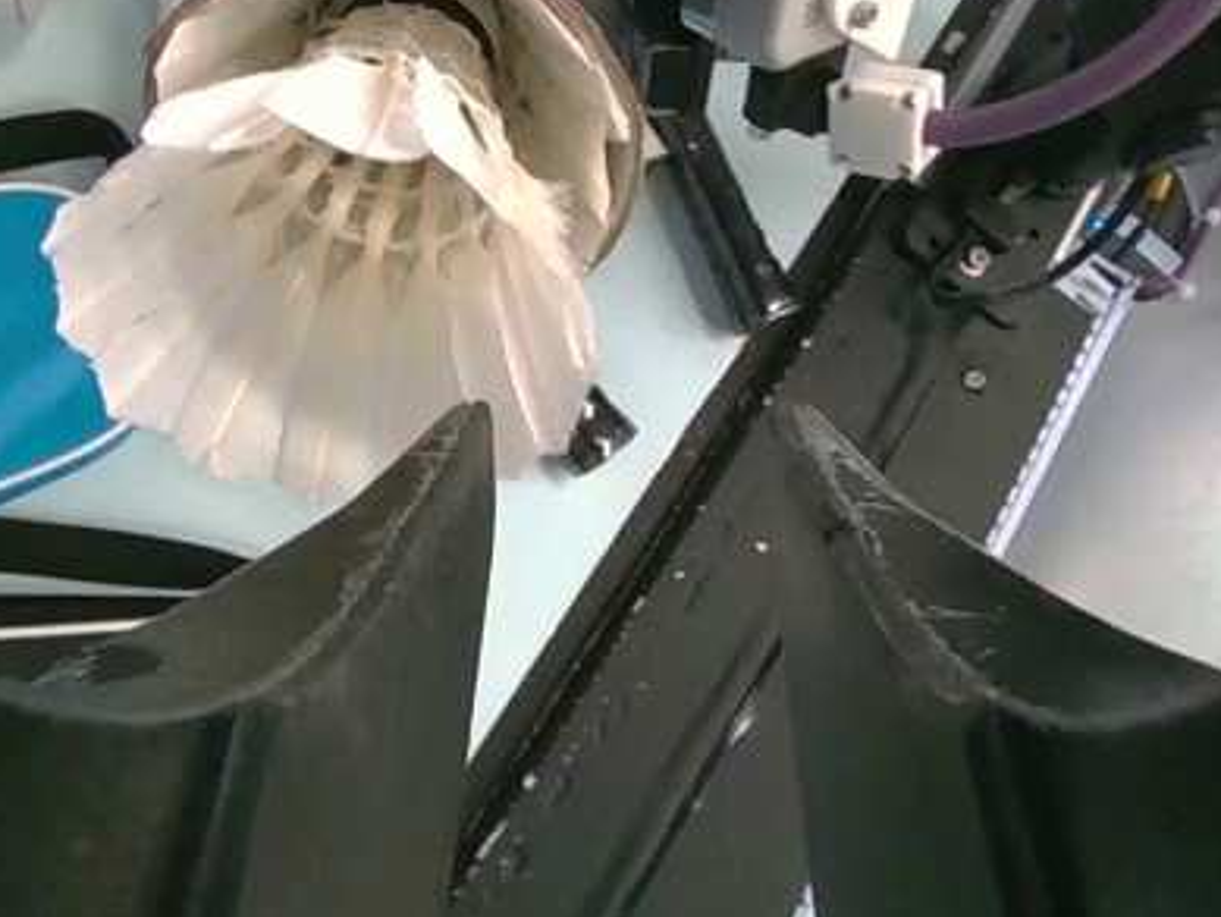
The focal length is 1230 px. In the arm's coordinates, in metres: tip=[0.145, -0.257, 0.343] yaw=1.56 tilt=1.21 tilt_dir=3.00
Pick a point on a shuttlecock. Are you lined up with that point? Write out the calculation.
Shuttlecock: pixel (365, 208)
Spot straight below the gripper: (356, 597)
Gap right in the image ≈ -0.030 m
Gap up in the image ≈ 0.037 m
Image right, in the arm's axes = (cos(yaw), sin(yaw)) = (cos(1.56), sin(1.56)) = (0.011, 1.000)
Image up, in the arm's axes = (-sin(yaw), cos(yaw)) = (-1.000, 0.011)
Move = gap right × image right + gap up × image up = -0.030 × (0.011, 1.000) + 0.037 × (-1.000, 0.011) = (-0.037, -0.030) m
Target = tip + move = (0.145, -0.257) + (-0.037, -0.030) = (0.108, -0.287) m
Distance to move = √((-0.037)² + (-0.030)²) = 0.048 m
Lined up (within 0.02 m)? 0.048 ≥ 0.02, so no
